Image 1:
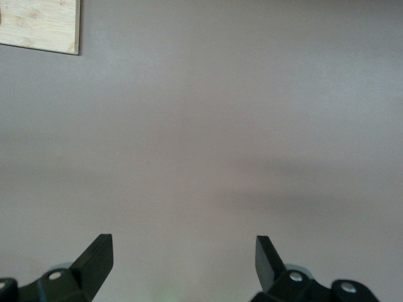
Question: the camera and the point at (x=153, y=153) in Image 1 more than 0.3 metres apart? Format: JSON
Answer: {"estimate": true}

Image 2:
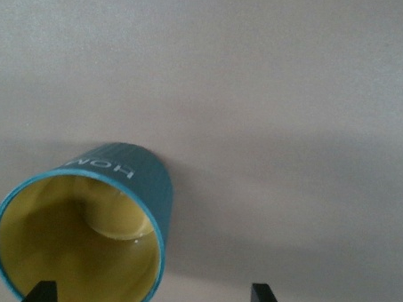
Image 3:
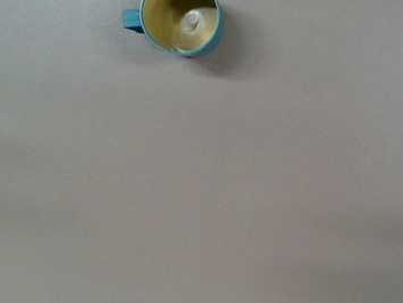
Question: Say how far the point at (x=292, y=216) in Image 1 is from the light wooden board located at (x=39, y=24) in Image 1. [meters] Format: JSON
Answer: {"estimate_m": 0.704}

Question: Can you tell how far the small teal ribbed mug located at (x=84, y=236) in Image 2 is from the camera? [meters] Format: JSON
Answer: {"estimate_m": 0.233}

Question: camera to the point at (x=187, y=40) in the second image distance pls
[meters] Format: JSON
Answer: {"estimate_m": 0.226}

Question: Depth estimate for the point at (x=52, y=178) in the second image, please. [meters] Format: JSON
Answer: {"estimate_m": 0.195}

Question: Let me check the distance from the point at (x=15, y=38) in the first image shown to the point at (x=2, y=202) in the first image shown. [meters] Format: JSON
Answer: {"estimate_m": 0.380}

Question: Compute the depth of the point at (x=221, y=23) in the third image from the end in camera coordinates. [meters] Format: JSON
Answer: {"estimate_m": 0.502}

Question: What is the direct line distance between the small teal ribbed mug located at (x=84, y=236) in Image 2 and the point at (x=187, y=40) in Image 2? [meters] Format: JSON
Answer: {"estimate_m": 0.150}

